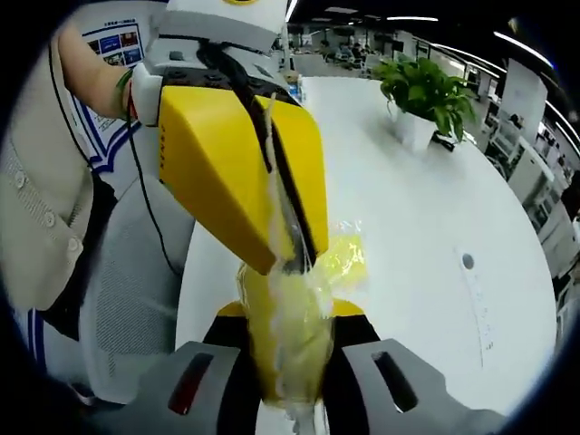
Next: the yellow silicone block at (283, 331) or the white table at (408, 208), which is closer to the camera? the yellow silicone block
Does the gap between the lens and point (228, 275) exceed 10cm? yes
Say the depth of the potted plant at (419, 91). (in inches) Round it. 14in
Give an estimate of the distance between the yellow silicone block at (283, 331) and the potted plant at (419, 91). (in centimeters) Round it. 60cm
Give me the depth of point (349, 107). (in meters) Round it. 0.79m
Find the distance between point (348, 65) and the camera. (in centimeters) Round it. 418cm
